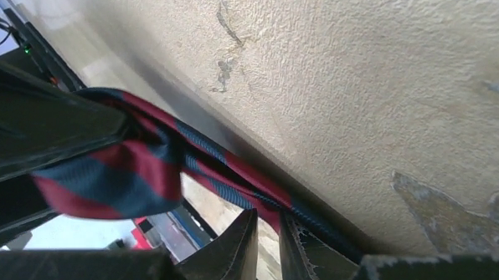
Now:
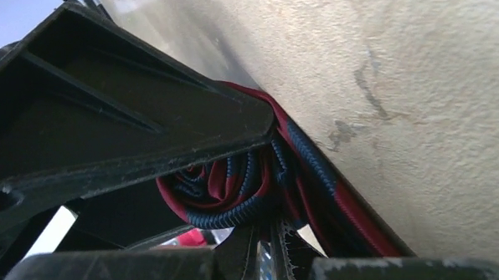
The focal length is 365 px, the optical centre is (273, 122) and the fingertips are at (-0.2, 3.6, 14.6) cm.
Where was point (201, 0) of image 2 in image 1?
out of view
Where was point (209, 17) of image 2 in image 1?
[122, 3]
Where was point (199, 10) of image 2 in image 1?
out of view
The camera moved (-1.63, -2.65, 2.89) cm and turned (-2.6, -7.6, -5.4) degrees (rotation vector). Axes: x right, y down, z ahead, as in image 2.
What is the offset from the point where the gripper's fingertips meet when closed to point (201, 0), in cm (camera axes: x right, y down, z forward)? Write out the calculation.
In image 1: out of view, so can't triangulate
Estimated depth ≈ 13.5 cm
Right of the camera = (x - centre x) * depth / focal length = (201 - 273) * 13.5 / 365 = -2.7 cm
Down from the camera = (y - centre y) * depth / focal length = (0 - 122) * 13.5 / 365 = -4.5 cm
From the fingertips = (right, down, depth) - fingertips = (-2.7, -4.5, 13.5) - (-0.2, 3.6, 14.6) = (-2.5, -8.1, -1.1) cm
Would the fingertips close on that exact spot? no
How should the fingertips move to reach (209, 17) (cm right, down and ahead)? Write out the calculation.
In image 1: (122, 3)
Lens distortion: small
With the camera's turn undone = (122, 3) rotated by (2.6, 7.6, 5.4) degrees = (186, -21)
Shift in y = -21 - 17 = -38 px
Pixels from centre = -21 - 122 = -143 px
Depth = (focal length * move down - pixels from centre * move ahead) / shift = (365 * (-2.65) - (-143) * 2.89) / (-38) = (-967.25 - (-413.27)) / (-38) = -553.98 / (-38) = 14.6 cm
Right of the camera = (x - centre x) * depth / focal length = (209 - 273) * 14.6 / 365 = -2.6 cm
Down from the camera = (y - centre y) * depth / focal length = (17 - 122) * 14.6 / 365 = -4.2 cm
From the fingertips = (right, down, depth) - fingertips = (-2.6, -4.2, 14.6) - (-0.2, 3.6, 14.6) = (-2.4, -7.8, 0.0) cm
Would the fingertips close on that exact spot? no
